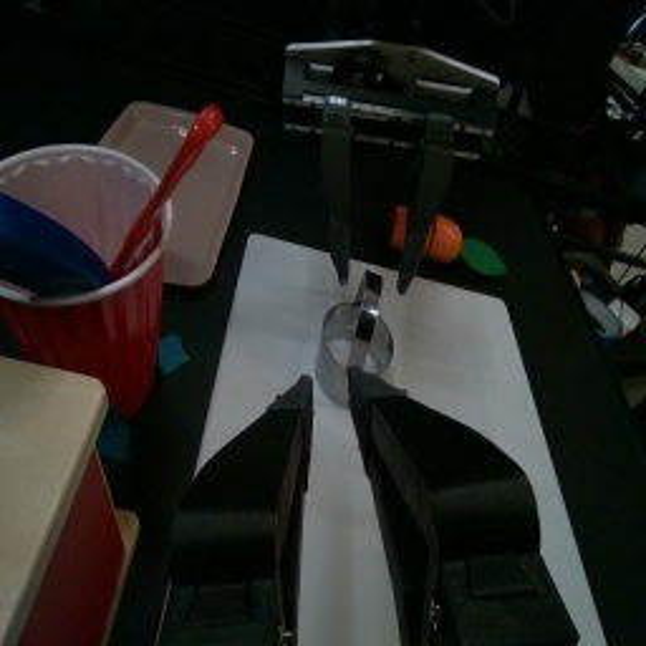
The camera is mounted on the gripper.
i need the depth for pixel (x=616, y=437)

35.5 cm

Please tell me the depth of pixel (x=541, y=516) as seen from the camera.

29.3 cm

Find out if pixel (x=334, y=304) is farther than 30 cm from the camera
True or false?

True

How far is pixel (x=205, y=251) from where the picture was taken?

36.0 cm

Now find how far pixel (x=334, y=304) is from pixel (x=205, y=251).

12.3 cm

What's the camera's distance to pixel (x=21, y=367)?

15.2 cm

